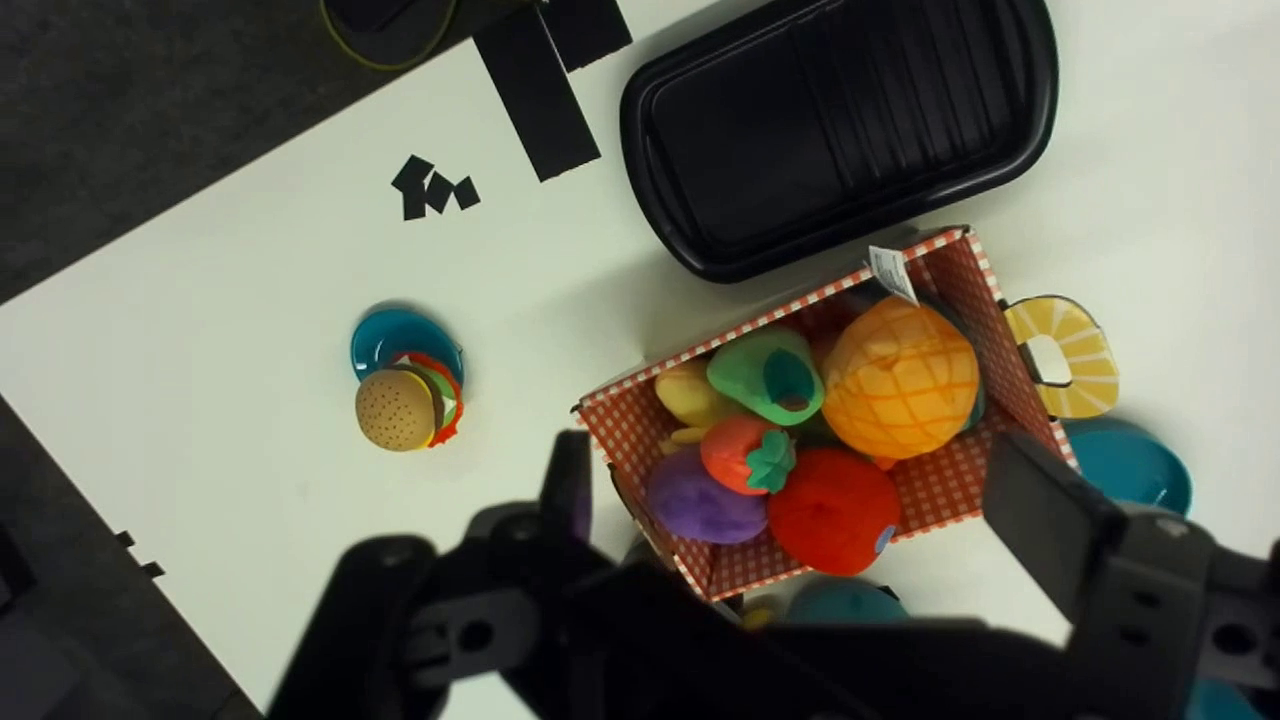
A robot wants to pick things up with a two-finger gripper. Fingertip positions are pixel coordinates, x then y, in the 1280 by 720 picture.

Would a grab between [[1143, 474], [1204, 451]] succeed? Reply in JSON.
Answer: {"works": true}

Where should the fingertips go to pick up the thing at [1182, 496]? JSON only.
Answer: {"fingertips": [[1150, 468], [1193, 449]]}

